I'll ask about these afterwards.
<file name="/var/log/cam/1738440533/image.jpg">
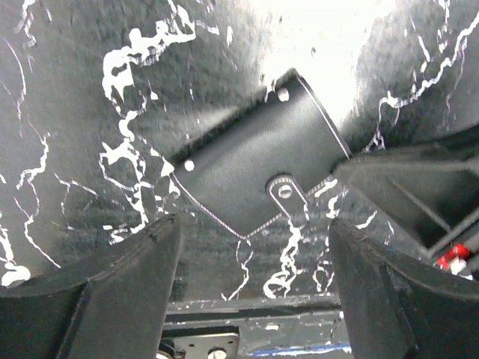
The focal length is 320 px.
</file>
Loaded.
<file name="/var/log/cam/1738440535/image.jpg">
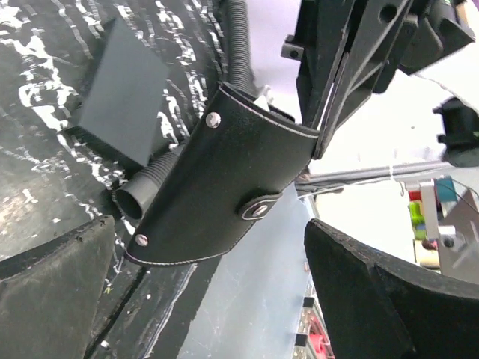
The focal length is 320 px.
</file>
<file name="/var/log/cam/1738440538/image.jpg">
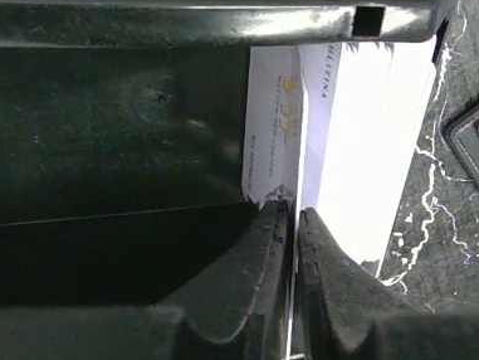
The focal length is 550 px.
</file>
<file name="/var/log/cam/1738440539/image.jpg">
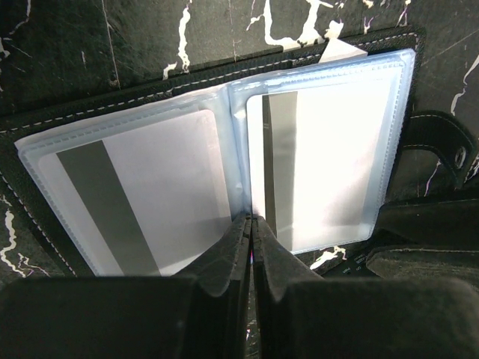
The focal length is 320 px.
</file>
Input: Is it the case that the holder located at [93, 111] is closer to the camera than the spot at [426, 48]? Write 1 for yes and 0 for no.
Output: 1
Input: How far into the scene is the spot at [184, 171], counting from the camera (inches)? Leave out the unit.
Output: 4.8
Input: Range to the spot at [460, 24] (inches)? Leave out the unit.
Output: 5.1
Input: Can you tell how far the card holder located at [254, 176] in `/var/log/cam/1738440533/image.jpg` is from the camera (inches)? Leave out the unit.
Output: 8.7
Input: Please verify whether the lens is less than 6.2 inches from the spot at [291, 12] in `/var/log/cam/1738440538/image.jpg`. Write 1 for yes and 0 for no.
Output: 1
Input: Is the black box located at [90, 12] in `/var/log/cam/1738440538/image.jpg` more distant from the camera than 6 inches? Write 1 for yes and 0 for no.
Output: 0
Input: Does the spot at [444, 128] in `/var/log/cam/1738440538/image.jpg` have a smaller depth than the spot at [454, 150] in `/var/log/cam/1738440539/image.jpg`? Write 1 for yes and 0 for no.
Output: 0
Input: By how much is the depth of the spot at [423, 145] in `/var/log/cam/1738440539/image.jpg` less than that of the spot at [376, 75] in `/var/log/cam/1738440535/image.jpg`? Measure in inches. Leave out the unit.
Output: 2.3
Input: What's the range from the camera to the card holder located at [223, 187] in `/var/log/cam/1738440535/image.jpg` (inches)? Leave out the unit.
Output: 6.5
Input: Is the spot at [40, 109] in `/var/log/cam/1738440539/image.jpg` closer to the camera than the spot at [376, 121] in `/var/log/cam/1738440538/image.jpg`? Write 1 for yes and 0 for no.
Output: 1
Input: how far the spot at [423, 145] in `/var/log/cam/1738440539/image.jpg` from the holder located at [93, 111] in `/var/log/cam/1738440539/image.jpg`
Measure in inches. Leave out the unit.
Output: 6.0
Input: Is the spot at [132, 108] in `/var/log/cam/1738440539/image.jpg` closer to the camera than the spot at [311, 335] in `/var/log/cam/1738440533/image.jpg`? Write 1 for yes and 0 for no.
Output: 1
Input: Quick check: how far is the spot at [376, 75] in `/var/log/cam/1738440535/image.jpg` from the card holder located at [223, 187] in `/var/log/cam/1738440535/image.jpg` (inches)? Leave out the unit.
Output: 5.3
